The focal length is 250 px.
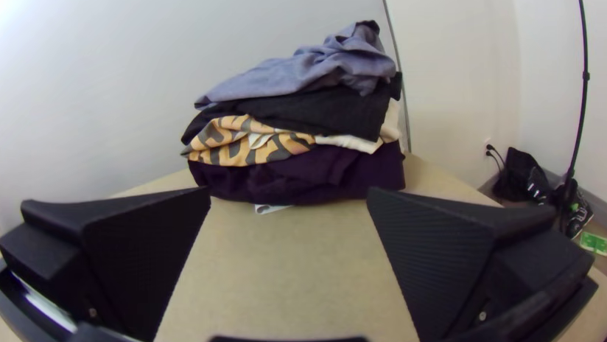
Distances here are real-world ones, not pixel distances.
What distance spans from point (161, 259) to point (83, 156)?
0.77 m

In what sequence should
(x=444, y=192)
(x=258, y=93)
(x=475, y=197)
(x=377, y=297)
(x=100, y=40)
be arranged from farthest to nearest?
(x=100, y=40)
(x=258, y=93)
(x=444, y=192)
(x=475, y=197)
(x=377, y=297)

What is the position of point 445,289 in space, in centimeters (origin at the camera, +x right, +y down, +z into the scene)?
(4.0, 3.6, 5.9)

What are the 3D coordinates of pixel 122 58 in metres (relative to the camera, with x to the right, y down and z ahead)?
(-0.469, -0.271, 0.481)

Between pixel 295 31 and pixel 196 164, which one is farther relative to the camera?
pixel 295 31

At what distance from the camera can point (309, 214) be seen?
310 millimetres

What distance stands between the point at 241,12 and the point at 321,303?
24.76 inches

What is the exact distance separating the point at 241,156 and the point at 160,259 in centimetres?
27.5

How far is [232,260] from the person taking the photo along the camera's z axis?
0.27m

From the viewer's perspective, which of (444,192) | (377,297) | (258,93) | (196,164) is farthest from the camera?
(196,164)

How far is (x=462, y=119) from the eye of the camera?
2.928 ft

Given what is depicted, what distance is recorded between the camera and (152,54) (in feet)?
1.66

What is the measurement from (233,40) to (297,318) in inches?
23.82

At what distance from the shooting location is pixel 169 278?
0.07 metres

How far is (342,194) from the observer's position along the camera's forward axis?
29.0cm

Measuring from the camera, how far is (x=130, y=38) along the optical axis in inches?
18.38

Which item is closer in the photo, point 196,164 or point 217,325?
point 217,325

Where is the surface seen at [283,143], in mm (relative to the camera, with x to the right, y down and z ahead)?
(-24, -34, 311)

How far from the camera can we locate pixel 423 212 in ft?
0.23

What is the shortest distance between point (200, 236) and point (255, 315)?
15.6 centimetres

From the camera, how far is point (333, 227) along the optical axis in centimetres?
27.9

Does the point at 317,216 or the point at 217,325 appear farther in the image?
the point at 317,216

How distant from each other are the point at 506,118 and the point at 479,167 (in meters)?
0.33
